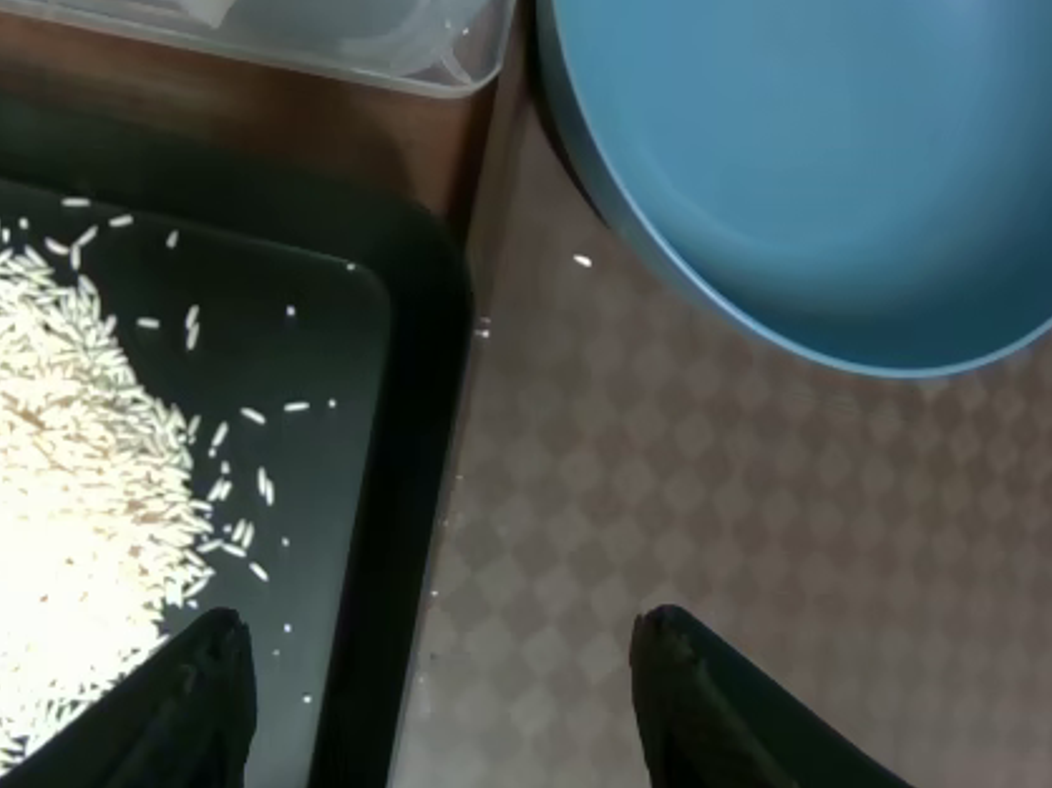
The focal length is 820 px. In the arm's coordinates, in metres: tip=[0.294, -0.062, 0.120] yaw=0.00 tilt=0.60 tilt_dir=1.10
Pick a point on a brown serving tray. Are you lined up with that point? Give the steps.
Brown serving tray: at (864, 514)
Where the gripper would land if lowered straight down: (288, 519)
Gap right in the image ≈ 0.187 m
Gap up in the image ≈ -0.003 m
Image right, in the arm's axes = (cos(yaw), sin(yaw)) = (cos(0.00), sin(0.00)) = (1.000, 0.000)
Image up, in the arm's axes = (-sin(yaw), cos(yaw)) = (0.000, 1.000)
Move = gap right * image right + gap up * image up = 0.187 * (1.000, 0.000) + (-0.003) * (0.000, 1.000) = (0.187, -0.003) m
Goal = tip + move = (0.294, -0.062) + (0.187, -0.003) = (0.481, -0.065) m
Distance to move = sqrt(0.187^2 + (-0.003)^2) = 0.187 m
Lined up (within 0.02 m)? 0.187 >= 0.02, so no
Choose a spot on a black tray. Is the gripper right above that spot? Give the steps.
Black tray: at (320, 247)
Where the gripper would land if lowered straight down: (288, 519)
Gap right in the image ≈ 0.006 m
Gap up in the image ≈ 0.072 m
Image right, in the arm's axes = (cos(yaw), sin(yaw)) = (cos(0.00), sin(0.00)) = (1.000, 0.000)
Image up, in the arm's axes = (-sin(yaw), cos(yaw)) = (0.000, 1.000)
Move = gap right * image right + gap up * image up = 0.006 * (1.000, 0.000) + 0.072 * (0.000, 1.000) = (0.006, 0.072) m
Goal = tip + move = (0.294, -0.062) + (0.006, 0.072) = (0.300, 0.010) m
Distance to move = sqrt(0.006^2 + 0.072^2) = 0.072 m
Lined up (within 0.02 m)? 0.072 >= 0.02, so no
